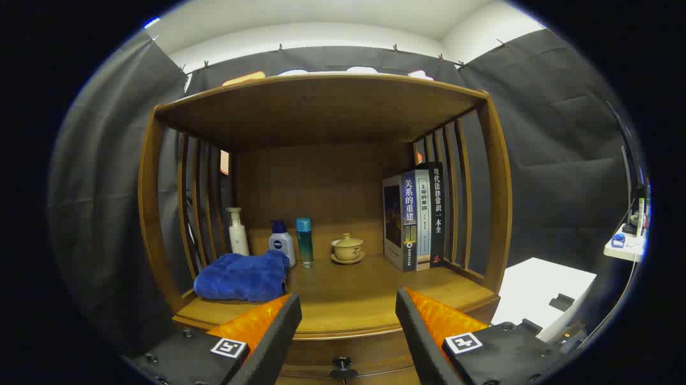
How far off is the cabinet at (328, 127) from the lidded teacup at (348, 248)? Approx. 34.1 centimetres
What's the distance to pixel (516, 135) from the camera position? Approx. 92.8 centimetres
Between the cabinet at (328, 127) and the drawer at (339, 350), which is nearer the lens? The drawer
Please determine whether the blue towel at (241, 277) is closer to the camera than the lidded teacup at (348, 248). Yes
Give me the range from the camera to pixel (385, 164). Approx. 62.3 centimetres
